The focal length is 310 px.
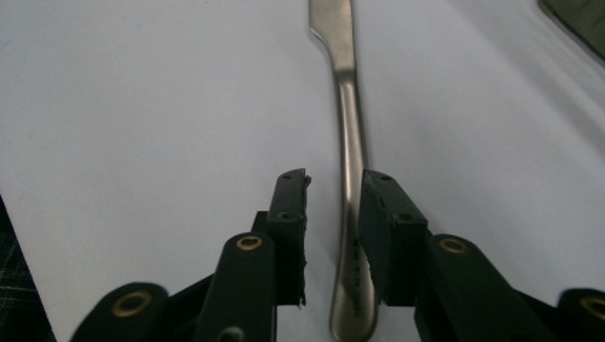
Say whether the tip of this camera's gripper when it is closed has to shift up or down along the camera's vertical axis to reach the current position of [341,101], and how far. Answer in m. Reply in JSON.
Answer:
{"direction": "up", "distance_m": 0.037}

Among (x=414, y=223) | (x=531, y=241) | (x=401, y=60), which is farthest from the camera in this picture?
(x=401, y=60)

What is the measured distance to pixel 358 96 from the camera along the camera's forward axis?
0.454 ft

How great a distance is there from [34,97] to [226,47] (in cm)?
9.9

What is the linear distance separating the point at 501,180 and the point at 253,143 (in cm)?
10.5

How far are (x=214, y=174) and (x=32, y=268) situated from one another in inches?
3.44

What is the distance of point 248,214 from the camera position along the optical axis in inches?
5.14

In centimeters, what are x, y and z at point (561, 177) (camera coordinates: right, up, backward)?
(10.5, -0.3, -12.5)

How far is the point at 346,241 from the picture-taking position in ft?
0.389

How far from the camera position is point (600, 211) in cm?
12.0

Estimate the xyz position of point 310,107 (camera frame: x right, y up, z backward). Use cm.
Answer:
(0.4, 2.9, -14.0)

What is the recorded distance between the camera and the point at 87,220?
0.445ft

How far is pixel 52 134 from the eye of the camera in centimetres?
14.8

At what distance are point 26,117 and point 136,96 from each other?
0.184ft

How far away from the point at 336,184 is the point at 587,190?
0.100 meters

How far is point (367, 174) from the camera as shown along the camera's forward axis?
0.097m

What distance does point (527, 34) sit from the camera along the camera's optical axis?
141 mm

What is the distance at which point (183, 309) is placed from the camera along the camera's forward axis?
6.2 centimetres

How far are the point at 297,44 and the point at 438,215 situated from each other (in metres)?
0.100

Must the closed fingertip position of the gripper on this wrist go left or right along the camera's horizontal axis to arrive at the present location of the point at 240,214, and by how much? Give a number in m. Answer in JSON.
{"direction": "left", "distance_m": 0.035}

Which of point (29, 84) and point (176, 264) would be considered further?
point (29, 84)

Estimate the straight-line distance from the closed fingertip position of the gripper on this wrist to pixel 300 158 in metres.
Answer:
0.027

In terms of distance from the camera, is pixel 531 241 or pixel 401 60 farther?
pixel 401 60

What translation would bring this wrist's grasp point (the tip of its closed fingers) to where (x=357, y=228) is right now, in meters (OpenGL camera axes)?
(0.013, -0.016, -0.008)

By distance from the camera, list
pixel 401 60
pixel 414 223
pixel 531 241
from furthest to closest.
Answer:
pixel 401 60, pixel 531 241, pixel 414 223

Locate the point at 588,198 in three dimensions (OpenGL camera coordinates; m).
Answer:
(0.113, -0.011, -0.122)

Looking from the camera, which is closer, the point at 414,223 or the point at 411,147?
the point at 414,223
